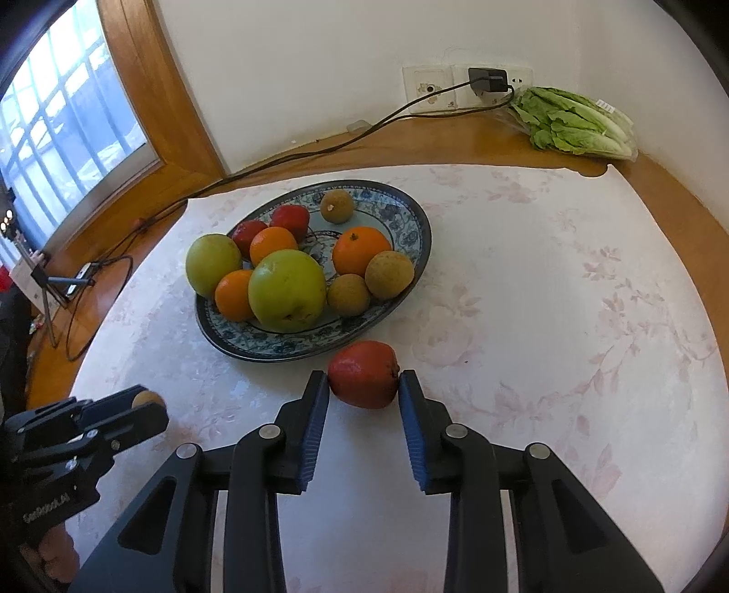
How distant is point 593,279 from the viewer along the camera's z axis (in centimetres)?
14.0

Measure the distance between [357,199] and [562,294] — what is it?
0.175 meters

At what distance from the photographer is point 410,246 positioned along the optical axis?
0.177m

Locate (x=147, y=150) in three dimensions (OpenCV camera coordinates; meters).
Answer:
(-0.451, -0.324, 0.382)

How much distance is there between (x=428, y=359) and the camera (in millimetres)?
141

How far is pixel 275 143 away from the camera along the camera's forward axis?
0.399m

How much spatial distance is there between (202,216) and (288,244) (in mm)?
236

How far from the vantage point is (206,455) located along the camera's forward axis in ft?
0.222

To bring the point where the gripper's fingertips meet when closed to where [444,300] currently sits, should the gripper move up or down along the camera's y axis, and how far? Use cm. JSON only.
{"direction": "up", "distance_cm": 4.0}

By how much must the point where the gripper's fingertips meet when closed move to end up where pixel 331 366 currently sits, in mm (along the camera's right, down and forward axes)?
(-16, -10, -7)

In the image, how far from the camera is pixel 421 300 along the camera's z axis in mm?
164

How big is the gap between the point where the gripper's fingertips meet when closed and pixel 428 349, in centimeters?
3.8

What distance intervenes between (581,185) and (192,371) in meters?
0.380

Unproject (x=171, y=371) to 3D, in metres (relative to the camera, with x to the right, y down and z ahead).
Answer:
(-0.144, 0.048, 0.169)

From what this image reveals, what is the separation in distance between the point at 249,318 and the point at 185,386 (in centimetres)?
6.8

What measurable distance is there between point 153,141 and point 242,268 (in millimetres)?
386

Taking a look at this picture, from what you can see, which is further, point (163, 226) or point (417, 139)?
point (163, 226)

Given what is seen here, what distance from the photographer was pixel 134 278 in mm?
270

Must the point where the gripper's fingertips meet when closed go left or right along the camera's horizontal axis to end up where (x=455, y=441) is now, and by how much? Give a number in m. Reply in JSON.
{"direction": "right", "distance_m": 0.026}

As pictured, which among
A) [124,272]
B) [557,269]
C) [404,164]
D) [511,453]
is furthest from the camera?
[124,272]

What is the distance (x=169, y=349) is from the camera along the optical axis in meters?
0.183

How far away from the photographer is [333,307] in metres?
0.152

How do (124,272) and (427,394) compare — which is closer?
(427,394)

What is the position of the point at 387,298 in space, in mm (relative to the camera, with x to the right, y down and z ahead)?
(12, -4, 144)

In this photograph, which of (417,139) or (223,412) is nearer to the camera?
(223,412)

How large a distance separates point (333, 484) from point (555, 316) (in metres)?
0.148

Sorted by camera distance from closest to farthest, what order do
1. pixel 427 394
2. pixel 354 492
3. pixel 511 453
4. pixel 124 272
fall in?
pixel 511 453 → pixel 354 492 → pixel 427 394 → pixel 124 272
